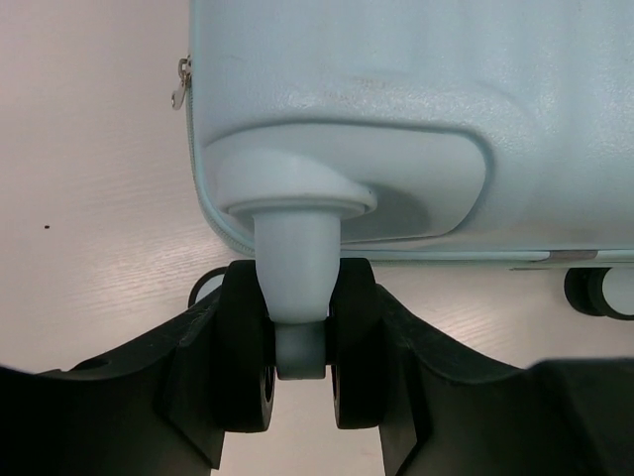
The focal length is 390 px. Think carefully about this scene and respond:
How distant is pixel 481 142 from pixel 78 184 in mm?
300

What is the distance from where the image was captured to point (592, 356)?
14.69 inches

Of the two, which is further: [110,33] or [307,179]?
[110,33]

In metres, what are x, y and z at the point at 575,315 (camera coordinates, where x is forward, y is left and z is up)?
(0.374, -0.249, -0.070)

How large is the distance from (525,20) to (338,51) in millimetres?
52

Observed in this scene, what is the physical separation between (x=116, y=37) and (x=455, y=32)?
1.016ft

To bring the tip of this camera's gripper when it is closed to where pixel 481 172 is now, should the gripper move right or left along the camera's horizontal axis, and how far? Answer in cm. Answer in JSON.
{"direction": "right", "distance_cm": 4.8}

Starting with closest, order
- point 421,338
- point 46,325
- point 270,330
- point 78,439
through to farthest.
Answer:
point 78,439
point 421,338
point 270,330
point 46,325

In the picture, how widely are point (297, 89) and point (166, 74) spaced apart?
0.27 m

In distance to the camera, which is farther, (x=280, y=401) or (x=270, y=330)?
(x=280, y=401)

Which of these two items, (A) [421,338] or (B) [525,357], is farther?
(B) [525,357]

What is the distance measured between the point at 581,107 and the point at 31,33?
0.37 metres

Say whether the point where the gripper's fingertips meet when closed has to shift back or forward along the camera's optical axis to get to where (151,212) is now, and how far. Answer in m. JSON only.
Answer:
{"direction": "forward", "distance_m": 0.153}

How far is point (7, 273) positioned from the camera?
0.28 m

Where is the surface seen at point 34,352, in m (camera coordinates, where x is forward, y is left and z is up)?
(0.280, 0.209, -0.080)

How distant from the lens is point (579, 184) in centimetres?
11.0

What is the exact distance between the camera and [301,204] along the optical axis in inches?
3.86

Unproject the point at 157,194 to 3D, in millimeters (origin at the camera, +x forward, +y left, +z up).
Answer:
(304, 128, 38)

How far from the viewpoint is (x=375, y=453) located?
0.33 meters

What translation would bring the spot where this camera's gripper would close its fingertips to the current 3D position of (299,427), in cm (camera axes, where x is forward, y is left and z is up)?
(16.6, 1.1, -13.4)

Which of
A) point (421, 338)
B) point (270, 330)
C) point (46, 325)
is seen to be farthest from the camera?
point (46, 325)

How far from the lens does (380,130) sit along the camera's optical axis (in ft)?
0.30

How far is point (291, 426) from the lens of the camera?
314 mm

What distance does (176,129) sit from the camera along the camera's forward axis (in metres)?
0.31

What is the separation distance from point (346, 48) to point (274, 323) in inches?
2.97

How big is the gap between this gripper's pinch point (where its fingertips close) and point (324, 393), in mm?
202

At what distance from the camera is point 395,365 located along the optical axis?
9.7cm
